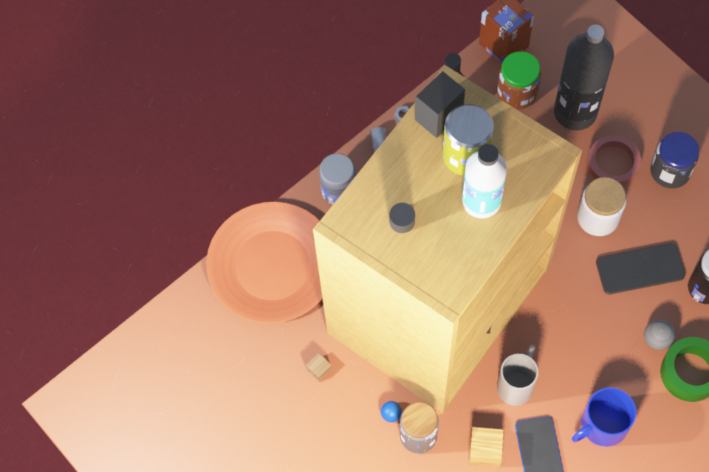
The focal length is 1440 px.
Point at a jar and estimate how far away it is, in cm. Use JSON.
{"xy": [335, 175], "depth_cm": 272.6}
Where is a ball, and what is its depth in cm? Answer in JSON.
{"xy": [391, 411], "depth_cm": 261.3}
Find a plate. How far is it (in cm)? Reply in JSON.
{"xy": [266, 262], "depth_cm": 276.8}
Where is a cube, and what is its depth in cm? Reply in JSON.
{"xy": [318, 367], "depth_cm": 265.4}
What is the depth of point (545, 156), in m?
2.273
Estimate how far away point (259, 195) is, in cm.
354.6
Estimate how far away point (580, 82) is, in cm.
268.4
